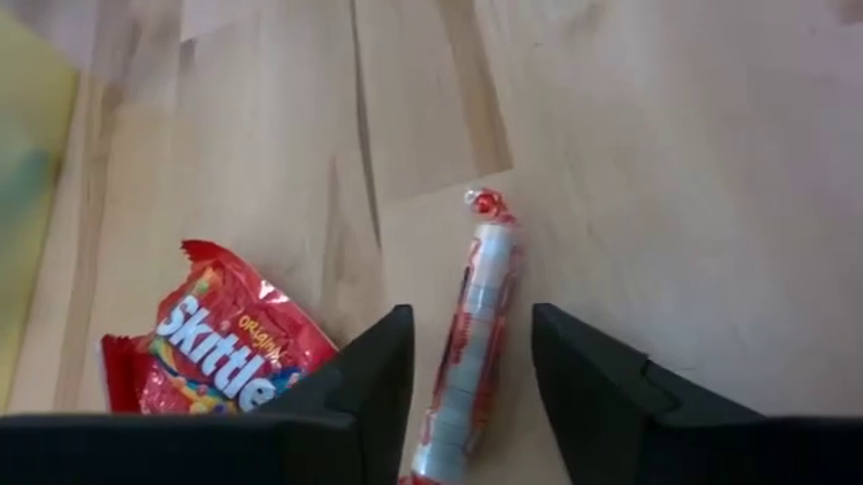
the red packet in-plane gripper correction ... 0.069 metres to the left, 0.015 metres down
